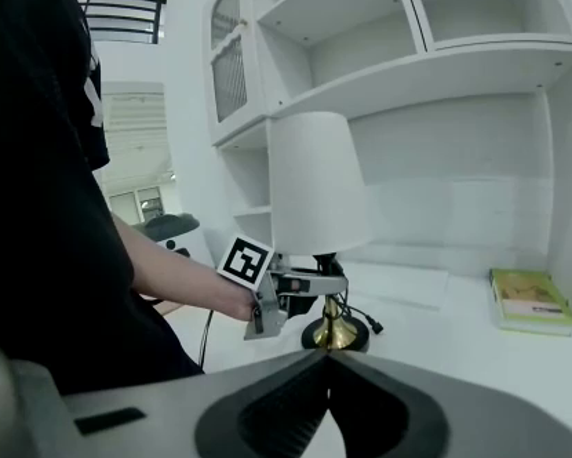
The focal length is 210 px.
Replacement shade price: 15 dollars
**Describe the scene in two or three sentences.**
A person in dark clothing stands at the left, reaching a hand-held gripper with a square black-and-white marker toward a lamp on a white desk. White shelves and a cabinet rise behind the desk, and a book lies on the right. The dark jaws of another gripper show at the bottom of the view.

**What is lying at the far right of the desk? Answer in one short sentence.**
It is a book with a green and yellow cover.

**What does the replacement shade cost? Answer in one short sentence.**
The replacement shade costs 15 dollars.

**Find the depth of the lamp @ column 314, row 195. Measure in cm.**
24.1

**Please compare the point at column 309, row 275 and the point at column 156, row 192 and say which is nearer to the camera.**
point at column 309, row 275

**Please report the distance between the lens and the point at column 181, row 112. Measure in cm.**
146.6

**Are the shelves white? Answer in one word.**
Yes

